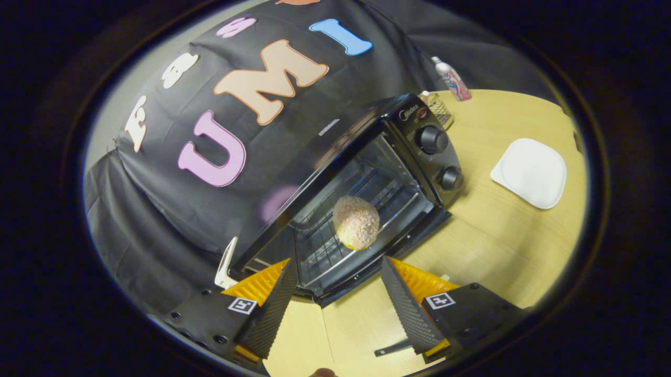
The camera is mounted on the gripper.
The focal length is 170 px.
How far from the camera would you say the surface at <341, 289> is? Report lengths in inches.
9.1 in.
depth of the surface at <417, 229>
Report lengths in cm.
22.3 cm.
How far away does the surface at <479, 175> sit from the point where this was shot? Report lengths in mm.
225 mm.
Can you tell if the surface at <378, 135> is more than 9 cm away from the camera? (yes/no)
Yes.
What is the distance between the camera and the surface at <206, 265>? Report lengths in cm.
64.7 cm.
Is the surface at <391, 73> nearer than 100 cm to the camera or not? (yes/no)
Yes.
